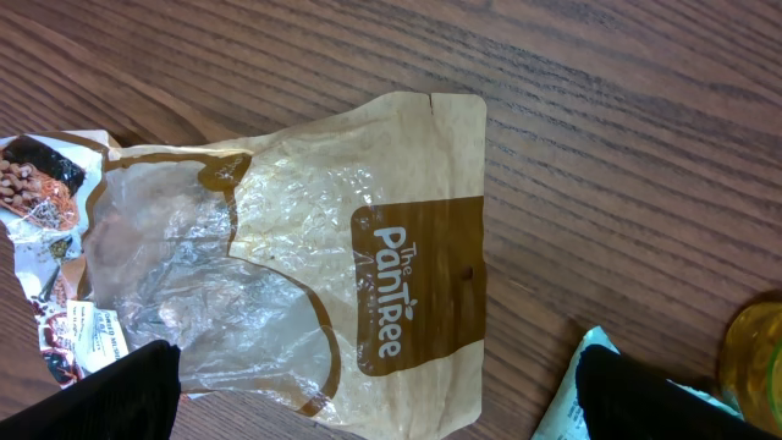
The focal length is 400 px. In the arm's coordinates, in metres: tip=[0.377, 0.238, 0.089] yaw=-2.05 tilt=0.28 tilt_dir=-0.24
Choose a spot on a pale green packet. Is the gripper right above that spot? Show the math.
Pale green packet: pixel (566, 414)
Going straight down, the gripper lands at: (399, 281)
Error right in the picture ≈ 0.072 m
Error up in the picture ≈ -0.061 m
Picture right, in the arm's axes = (cos(yaw), sin(yaw)) = (cos(-2.05), sin(-2.05)) = (-0.461, -0.887)
Picture up, in the arm's axes = (-sin(yaw), cos(yaw)) = (0.887, -0.461)
Move = error right * picture right + error up * picture up = 0.072 * (-0.461, -0.887) + (-0.061) * (0.887, -0.461) = (-0.087, -0.036) m
Target = tip + move = (0.377, 0.238) + (-0.087, -0.036) = (0.290, 0.202) m
Length of the move = sqrt((-0.087)^2 + (-0.036)^2) = 0.094 m
Lined up (within 0.02 m)? 0.094 >= 0.02, so no
